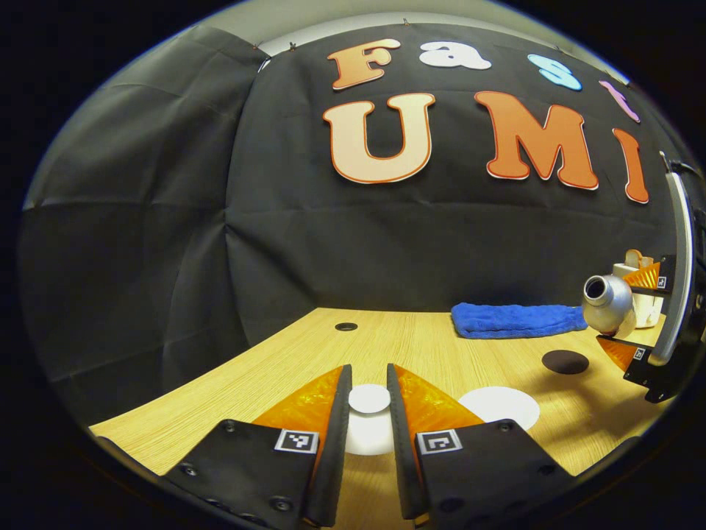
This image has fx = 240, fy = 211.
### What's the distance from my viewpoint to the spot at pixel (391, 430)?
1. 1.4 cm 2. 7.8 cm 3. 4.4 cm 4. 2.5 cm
2

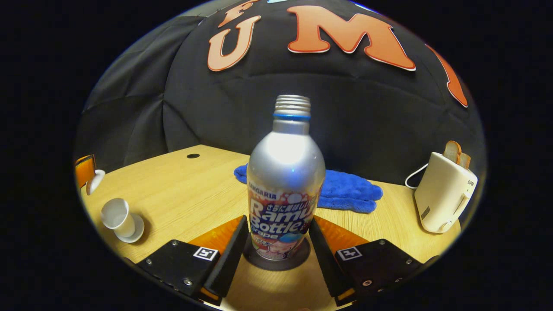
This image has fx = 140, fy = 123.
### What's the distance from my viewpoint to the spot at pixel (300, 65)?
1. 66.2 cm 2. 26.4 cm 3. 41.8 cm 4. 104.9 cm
2

